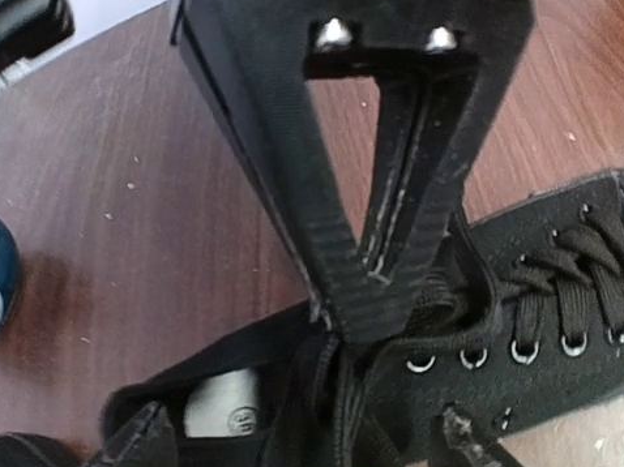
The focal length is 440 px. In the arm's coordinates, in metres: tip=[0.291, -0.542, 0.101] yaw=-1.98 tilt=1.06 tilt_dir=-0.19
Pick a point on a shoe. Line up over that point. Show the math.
Shoe: at (592, 273)
Spot straight below the gripper: (331, 433)
Error right in the picture ≈ 0.085 m
Error up in the picture ≈ 0.039 m
Picture right, in the arm's axes = (cos(yaw), sin(yaw)) = (cos(-1.98), sin(-1.98)) = (-0.398, -0.917)
Picture up, in the arm's axes = (-sin(yaw), cos(yaw)) = (0.917, -0.398)
Move = error right × picture right + error up × picture up = 0.085 × (-0.398, -0.917) + 0.039 × (0.917, -0.398) = (0.002, -0.093) m
Goal = tip + move = (0.291, -0.542) + (0.002, -0.093) = (0.293, -0.635) m
Distance to move = √(0.002² + (-0.093)²) = 0.093 m
Lined up before the move (within 0.02 m)? 0.093 ≥ 0.02, so no
